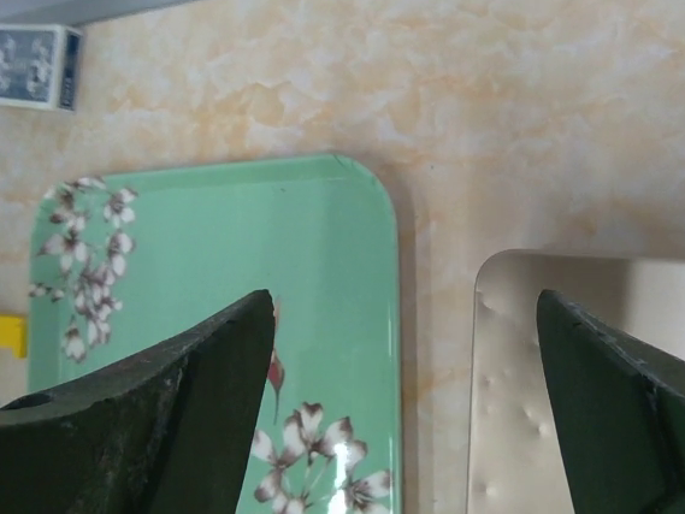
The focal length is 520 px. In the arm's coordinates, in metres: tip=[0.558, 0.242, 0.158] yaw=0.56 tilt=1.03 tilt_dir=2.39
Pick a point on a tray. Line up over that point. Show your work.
Tray: at (158, 242)
Going straight down, the gripper lands at: (472, 296)
Gap right in the picture ≈ -0.246 m
Gap up in the picture ≈ 0.034 m
Picture right, in the arm's axes = (cos(yaw), sin(yaw)) = (cos(0.56), sin(0.56)) = (0.847, 0.531)
Picture up, in the arm's axes = (-sin(yaw), cos(yaw)) = (-0.531, 0.847)
Move = gap right × picture right + gap up × picture up = -0.246 × (0.847, 0.531) + 0.034 × (-0.531, 0.847) = (-0.226, -0.102) m
New position = tip + move = (0.558, 0.242) + (-0.226, -0.102) = (0.332, 0.140) m
Distance to move = √((-0.226)² + (-0.102)²) = 0.248 m
Already lined up (within 0.02 m)? 0.248 ≥ 0.02, so no
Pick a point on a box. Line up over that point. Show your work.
Box: at (34, 49)
Going straight down, the gripper lands at: (472, 296)
Gap right in the picture ≈ -0.363 m
Gap up in the picture ≈ 0.185 m
Picture right, in the arm's axes = (cos(yaw), sin(yaw)) = (cos(0.56), sin(0.56)) = (0.847, 0.531)
Picture up, in the arm's axes = (-sin(yaw), cos(yaw)) = (-0.531, 0.847)
Move = gap right × picture right + gap up × picture up = -0.363 × (0.847, 0.531) + 0.185 × (-0.531, 0.847) = (-0.406, -0.036) m
New position = tip + move = (0.558, 0.242) + (-0.406, -0.036) = (0.152, 0.206) m
Distance to move = √((-0.406)² + (-0.036)²) = 0.408 m
Already lined up (within 0.02 m)? 0.408 ≥ 0.02, so no
